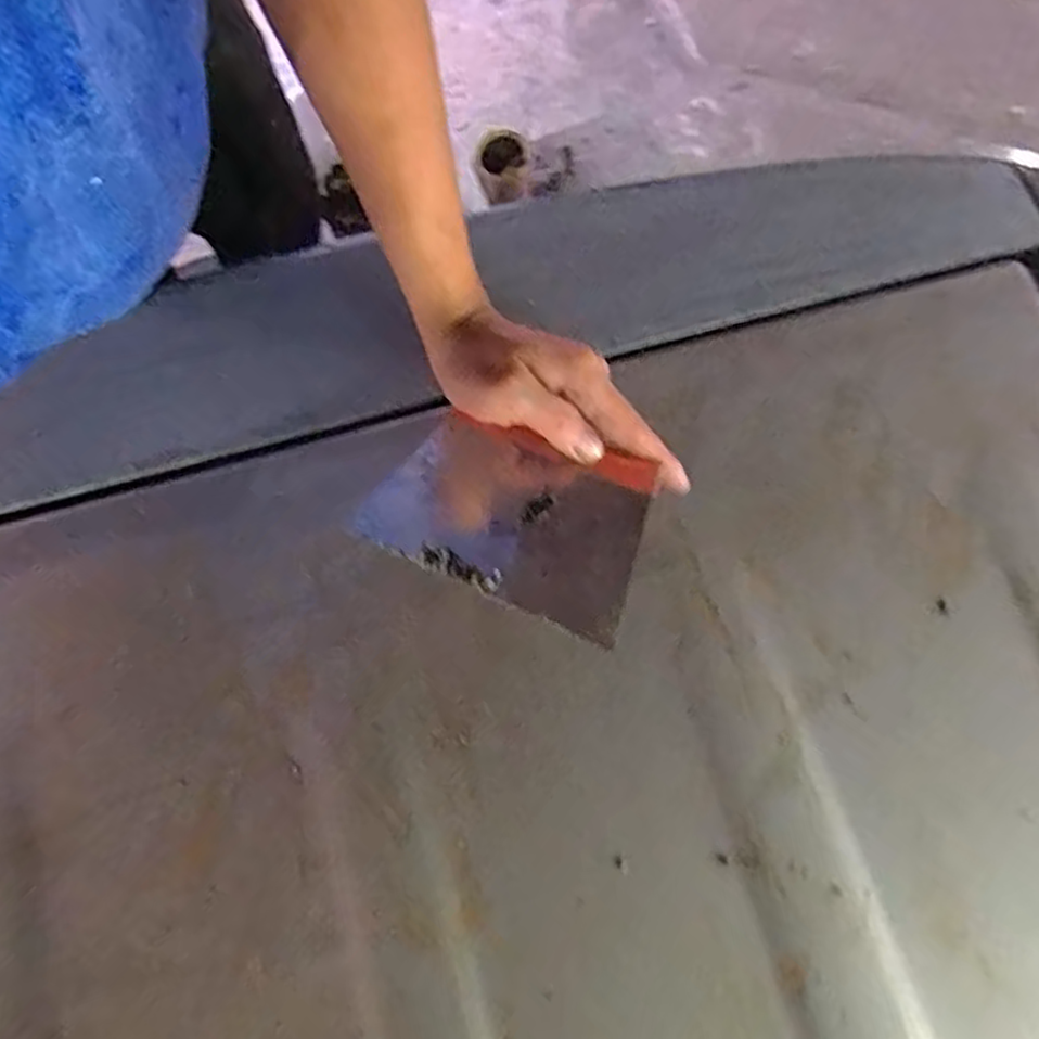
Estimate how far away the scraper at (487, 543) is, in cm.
38.0
